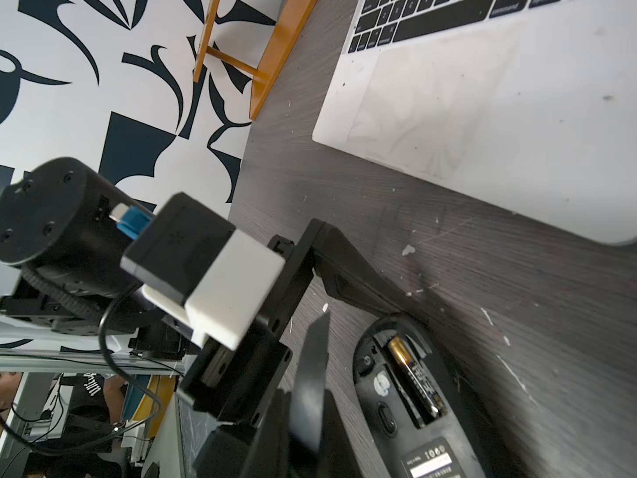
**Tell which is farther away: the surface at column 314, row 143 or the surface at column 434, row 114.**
the surface at column 314, row 143

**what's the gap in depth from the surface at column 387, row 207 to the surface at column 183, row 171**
Roughly 47.0 cm farther from the camera.

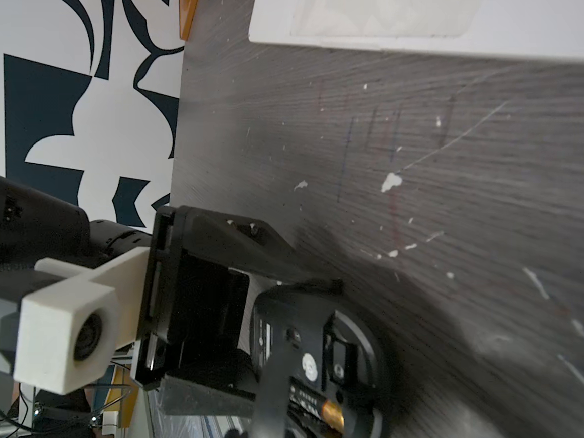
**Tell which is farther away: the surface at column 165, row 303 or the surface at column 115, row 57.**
the surface at column 115, row 57

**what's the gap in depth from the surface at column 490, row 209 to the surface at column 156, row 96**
Roughly 56.0 cm farther from the camera.

